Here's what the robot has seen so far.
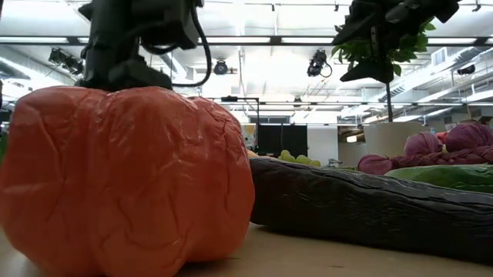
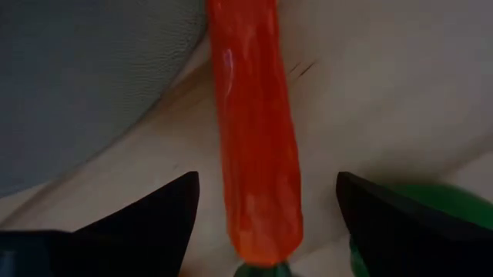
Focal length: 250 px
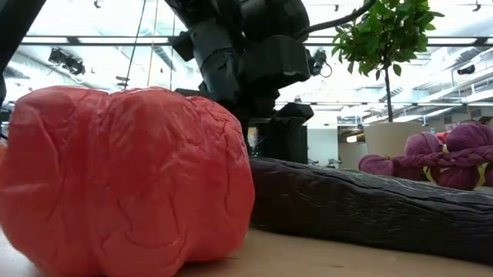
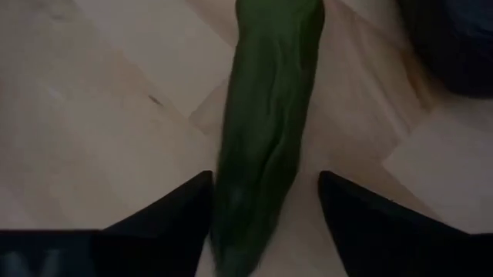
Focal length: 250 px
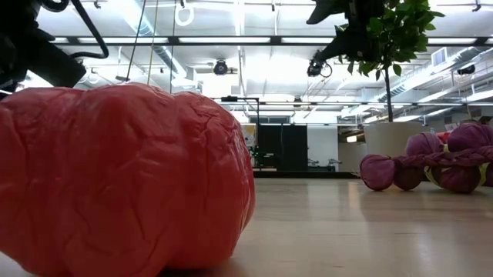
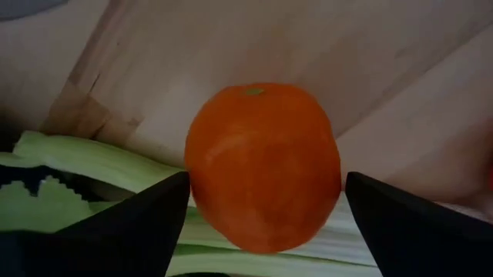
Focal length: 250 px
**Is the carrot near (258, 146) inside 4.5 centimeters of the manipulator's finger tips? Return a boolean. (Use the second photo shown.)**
True

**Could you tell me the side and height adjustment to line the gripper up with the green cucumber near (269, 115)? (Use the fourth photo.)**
Left by 0.2 centimeters / up by 3.2 centimeters

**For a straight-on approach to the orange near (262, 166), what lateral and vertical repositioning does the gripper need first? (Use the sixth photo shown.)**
Left by 0.5 centimeters / up by 1.5 centimeters

